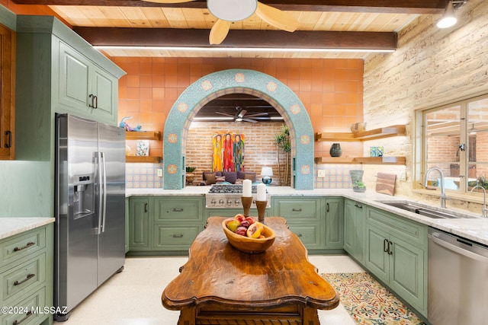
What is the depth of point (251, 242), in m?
1.37
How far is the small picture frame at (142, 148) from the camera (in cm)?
380.3
